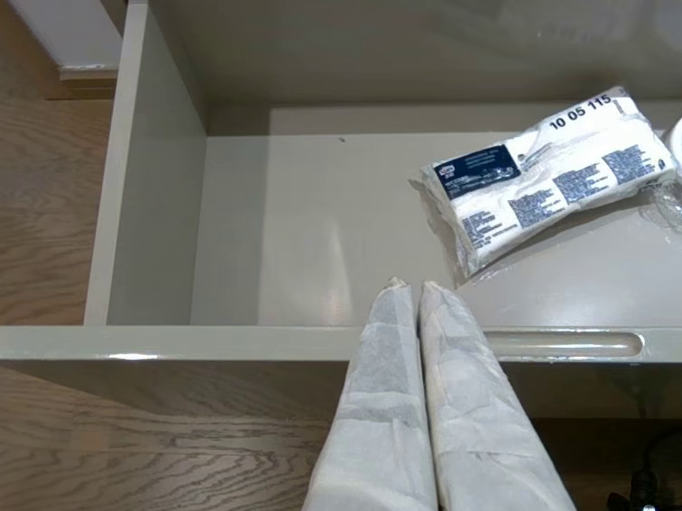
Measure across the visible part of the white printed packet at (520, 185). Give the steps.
Actual span ≈ 19.6 cm
Edges: (446, 222), (649, 123)
Span in pixels = √((649 − 446)² + (222 − 123)²) = 226 px
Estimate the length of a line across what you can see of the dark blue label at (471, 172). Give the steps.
Actual span ≈ 6.8 cm
Edges: (441, 183), (512, 158)
Span in pixels = √((512 − 441)² + (183 − 158)²) = 75 px
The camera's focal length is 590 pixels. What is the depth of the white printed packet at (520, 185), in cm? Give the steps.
Distance from the camera = focal length × actual span ÷ span in pixels = 590 × 19.6 ÷ 226 = 51.2 cm
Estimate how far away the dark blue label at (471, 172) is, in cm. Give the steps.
Distance from the camera = focal length × actual span ÷ span in pixels = 590 × 6.8 ÷ 75 = 53.5 cm
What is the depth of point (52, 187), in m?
1.04
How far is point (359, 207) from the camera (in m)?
0.56
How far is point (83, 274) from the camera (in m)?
0.98
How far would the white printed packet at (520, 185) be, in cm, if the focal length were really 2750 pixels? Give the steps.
Distance from the camera = focal length × actual span ÷ span in pixels = 2750 × 19.6 ÷ 226 = 238.5 cm
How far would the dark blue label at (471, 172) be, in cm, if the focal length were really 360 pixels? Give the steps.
Distance from the camera = focal length × actual span ÷ span in pixels = 360 × 6.8 ÷ 75 = 32.6 cm
